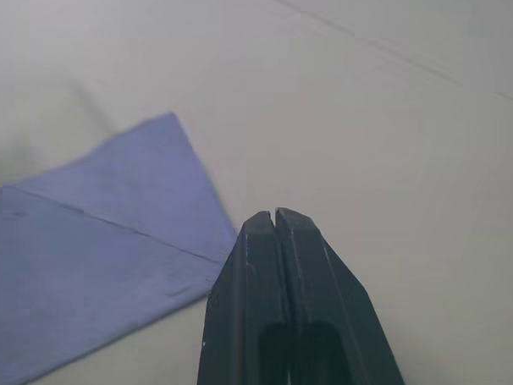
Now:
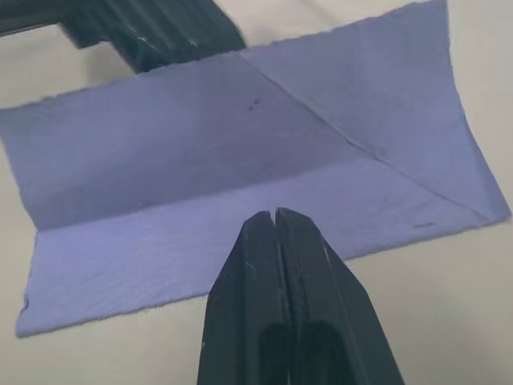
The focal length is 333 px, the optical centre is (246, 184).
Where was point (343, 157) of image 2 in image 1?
[118, 241]
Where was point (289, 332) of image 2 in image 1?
on the gripper
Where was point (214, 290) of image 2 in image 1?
on the gripper
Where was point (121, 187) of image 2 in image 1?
out of view
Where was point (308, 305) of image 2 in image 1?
on the gripper
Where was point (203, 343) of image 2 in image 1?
on the gripper
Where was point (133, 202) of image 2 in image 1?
out of view
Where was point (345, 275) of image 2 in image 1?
on the gripper
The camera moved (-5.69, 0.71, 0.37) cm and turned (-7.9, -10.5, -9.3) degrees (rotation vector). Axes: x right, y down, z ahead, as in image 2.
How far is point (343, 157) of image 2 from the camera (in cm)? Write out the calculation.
Same point in image 1: (118, 241)
Lens distortion: small
Without the rotation = (118, 241) rotated by (7.9, 10.5, 9.3) degrees = (182, 178)
Shift in x = 182 - 343 = -161 px
Pixels from centre = 182 - 246 = -64 px
Depth = (focal length * move right - pixels from centre * move ahead) / shift = (333 * (-5.69) - (-64) * 0.37) / (-161) = (-1894.77 - (-23.68)) / (-161) = -1871.09 / (-161) = 11.6 cm
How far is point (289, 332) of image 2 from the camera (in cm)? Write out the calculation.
Same point in image 1: it moves with the camera, so can't triangulate
Depth by eye ≈ 5.9 cm
